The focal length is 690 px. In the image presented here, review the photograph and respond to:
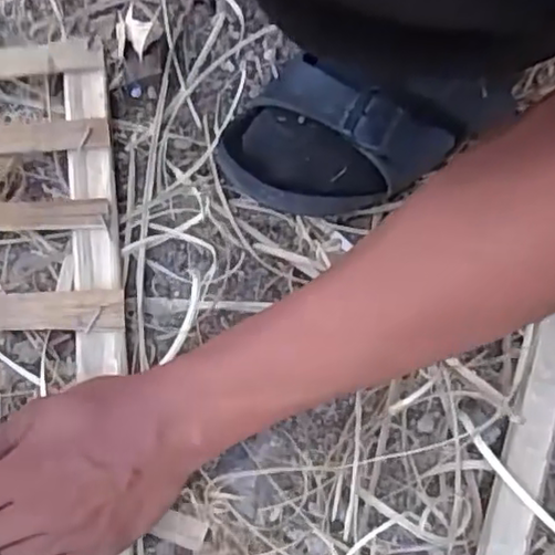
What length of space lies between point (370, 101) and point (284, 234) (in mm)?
91

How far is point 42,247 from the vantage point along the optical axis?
1.363 ft

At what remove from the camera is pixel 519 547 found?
1.156ft

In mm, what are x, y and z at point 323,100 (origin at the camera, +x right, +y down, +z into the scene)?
(24, -104, 451)

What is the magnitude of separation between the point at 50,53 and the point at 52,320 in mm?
183

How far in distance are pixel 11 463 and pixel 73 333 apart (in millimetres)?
98

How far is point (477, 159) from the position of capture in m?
0.287

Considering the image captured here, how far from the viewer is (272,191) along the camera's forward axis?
442 millimetres

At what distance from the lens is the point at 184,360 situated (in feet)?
1.089

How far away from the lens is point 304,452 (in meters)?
0.385

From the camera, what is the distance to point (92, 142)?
0.440 m

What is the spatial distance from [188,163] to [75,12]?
0.142 meters

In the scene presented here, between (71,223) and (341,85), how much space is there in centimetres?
18.3

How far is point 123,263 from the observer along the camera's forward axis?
0.421m

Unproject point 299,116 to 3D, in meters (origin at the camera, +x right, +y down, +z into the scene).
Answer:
(0.010, -0.095, 0.453)

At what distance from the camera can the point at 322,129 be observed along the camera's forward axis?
0.448 meters

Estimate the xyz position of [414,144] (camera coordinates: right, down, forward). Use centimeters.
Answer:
(7.7, -7.5, 44.6)
